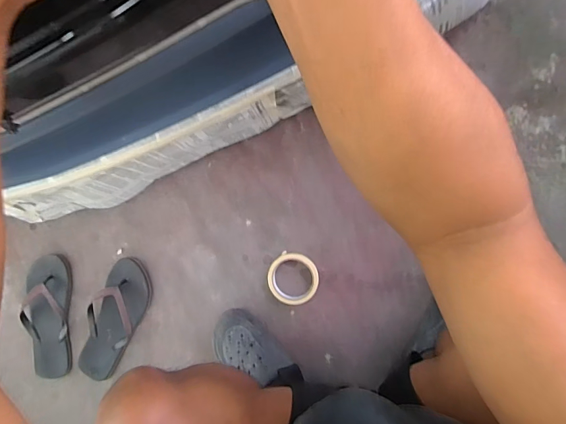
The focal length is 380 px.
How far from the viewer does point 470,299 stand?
23.3cm

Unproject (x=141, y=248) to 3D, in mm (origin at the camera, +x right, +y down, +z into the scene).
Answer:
(-296, 77, 780)

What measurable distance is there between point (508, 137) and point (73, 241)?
0.83 metres

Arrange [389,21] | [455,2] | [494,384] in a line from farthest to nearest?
[455,2] > [494,384] > [389,21]

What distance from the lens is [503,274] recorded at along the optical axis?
0.730ft

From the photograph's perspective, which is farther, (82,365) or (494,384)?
(82,365)

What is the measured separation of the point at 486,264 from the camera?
229mm

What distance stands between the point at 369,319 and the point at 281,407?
29.8cm

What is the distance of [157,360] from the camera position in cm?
77.2

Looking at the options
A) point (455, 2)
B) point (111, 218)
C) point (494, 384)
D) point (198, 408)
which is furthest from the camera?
point (111, 218)

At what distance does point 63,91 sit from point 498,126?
369 millimetres

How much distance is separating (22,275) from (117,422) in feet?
2.11

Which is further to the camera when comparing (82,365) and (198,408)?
(82,365)

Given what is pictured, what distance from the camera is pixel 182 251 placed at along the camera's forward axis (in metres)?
0.77

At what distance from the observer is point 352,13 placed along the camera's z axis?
6.90 inches

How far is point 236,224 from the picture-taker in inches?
29.60

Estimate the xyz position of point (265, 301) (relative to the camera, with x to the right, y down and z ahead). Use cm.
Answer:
(-3.6, 17.8, 74.5)

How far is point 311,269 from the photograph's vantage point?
725 mm

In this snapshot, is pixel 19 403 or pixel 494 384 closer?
pixel 494 384

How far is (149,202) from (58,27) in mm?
511

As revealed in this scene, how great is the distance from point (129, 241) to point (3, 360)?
1.317ft

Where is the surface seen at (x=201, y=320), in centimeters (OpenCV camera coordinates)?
(-16.7, 22.5, 76.6)

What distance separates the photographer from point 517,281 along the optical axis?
21.8cm
